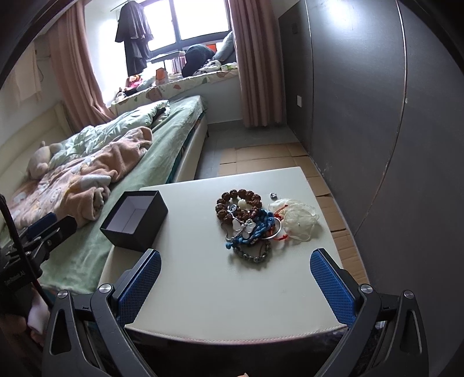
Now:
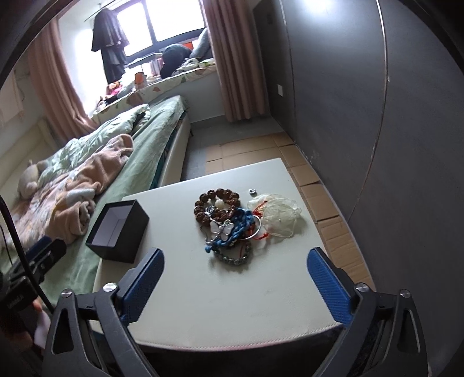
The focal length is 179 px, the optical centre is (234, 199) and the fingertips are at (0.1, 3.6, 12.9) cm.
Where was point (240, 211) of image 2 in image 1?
[262, 212]
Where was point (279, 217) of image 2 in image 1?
[298, 221]
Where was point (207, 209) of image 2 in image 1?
[229, 207]
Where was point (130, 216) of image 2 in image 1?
[151, 206]
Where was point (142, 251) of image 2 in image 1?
[159, 242]
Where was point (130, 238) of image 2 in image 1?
[148, 228]
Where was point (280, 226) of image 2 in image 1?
[299, 230]
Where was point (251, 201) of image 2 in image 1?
[272, 204]
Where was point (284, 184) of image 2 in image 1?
[303, 192]
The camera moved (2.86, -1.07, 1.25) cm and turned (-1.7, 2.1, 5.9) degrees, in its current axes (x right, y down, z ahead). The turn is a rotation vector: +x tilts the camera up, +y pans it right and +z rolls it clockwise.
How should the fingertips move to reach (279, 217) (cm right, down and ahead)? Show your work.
In image 1: (298, 221)
Lens distortion: too large to triangulate
Estimated depth ≈ 27.5 cm
Right of the camera ≈ 7.1 cm
Down from the camera ≈ 2.8 cm
Offset = (right, down, depth) − fingertips = (7.1, 2.8, 27.5) − (0.1, 3.6, 12.9) = (7.0, -0.8, 14.6) cm
Between the fingers? no
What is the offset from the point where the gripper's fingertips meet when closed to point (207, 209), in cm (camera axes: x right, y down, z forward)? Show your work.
In image 1: (229, 207)
Lens distortion: small
With the camera's turn undone = (229, 207) rotated by (1.7, -2.1, -5.9) degrees = (223, 203)
Shift in x = 223 − 207 = 16 px
Pixels from centre = 223 − 234 = -11 px
Depth = (focal length × move right − pixels from centre × move ahead) / shift = (179 × 2.86 − (-11) × 1.25) / 16 = (511.94 − (-13.75)) / 16 = 525.69 / 16 = 32.9 cm
Right of the camera ≈ -5.1 cm
Down from the camera ≈ 1.9 cm
Offset = (right, down, depth) − fingertips = (-5.1, 1.9, 32.9) − (0.1, 3.6, 12.9) = (-5.2, -1.7, 20.0) cm
Between the fingers? no
